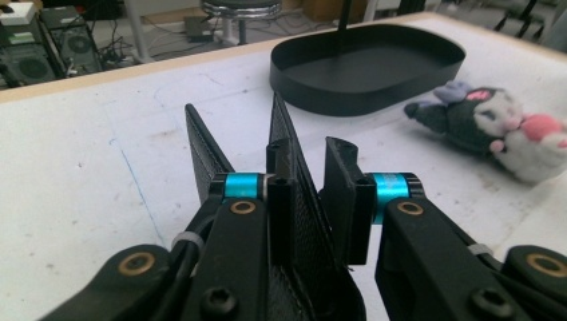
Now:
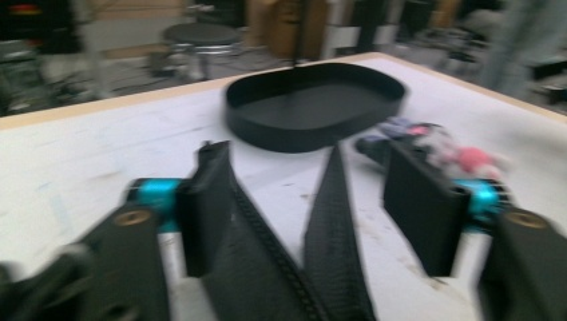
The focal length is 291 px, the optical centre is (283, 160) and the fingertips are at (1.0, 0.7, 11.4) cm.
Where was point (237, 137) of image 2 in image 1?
[285, 99]
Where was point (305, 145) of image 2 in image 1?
[355, 108]
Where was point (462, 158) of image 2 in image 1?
[526, 125]
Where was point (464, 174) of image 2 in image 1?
[529, 142]
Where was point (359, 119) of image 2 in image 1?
[412, 83]
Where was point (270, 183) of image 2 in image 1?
[320, 146]
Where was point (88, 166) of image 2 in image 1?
[149, 124]
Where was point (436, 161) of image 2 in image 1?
[499, 128]
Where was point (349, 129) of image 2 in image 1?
[402, 92]
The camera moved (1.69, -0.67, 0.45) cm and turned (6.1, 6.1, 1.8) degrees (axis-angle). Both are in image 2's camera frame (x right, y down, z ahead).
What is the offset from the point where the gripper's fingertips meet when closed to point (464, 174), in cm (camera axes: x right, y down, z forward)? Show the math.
Same point in image 1: (529, 142)
Lens distortion: small
Without the rotation = (529, 142) rotated by (-6.1, -6.1, -1.8) degrees = (480, 167)
Disparity in x = 480 - 464 = 16 px
Pixels from centre = 480 - 283 = 197 px
Depth = (focal length * move right - pixels from centre * move ahead) / disparity = (291 * 1.69 - 197 * 0.45) / 16 = (491.79 - 88.65) / 16 = 403.14 / 16 = 25.2 cm
Right of the camera = (x - centre x) * depth / focal length = (464 - 283) * 25.2 / 291 = 15.7 cm
Down from the camera = (y - centre y) * depth / focal length = (174 - 160) * 25.2 / 291 = 1.2 cm
From the fingertips = (right, down, depth) - fingertips = (15.7, 1.2, 25.2) - (1.0, 0.7, 11.4) = (14.7, 0.5, 13.8) cm
Would the fingertips close on that exact spot? no
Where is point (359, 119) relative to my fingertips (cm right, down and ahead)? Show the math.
Same point in image 1: (412, 83)
Lens distortion: small
Without the rotation = (412, 83) rotated by (-6.1, -6.1, -1.8) degrees = (372, 114)
Disparity in x = 372 - 359 = 13 px
Pixels from centre = 372 - 283 = 89 px
Depth = (focal length * move right - pixels from centre * move ahead) / disparity = (291 * 1.69 - 89 * 0.45) / 13 = (491.79 - 40.05) / 13 = 451.74 / 13 = 34.7 cm
Right of the camera = (x - centre x) * depth / focal length = (359 - 283) * 34.7 / 291 = 9.1 cm
Down from the camera = (y - centre y) * depth / focal length = (119 - 160) * 34.7 / 291 = -4.9 cm
From the fingertips = (right, down, depth) - fingertips = (9.1, -4.9, 34.7) - (1.0, 0.7, 11.4) = (8.1, -5.6, 23.3) cm
Would the fingertips close on that exact spot? no
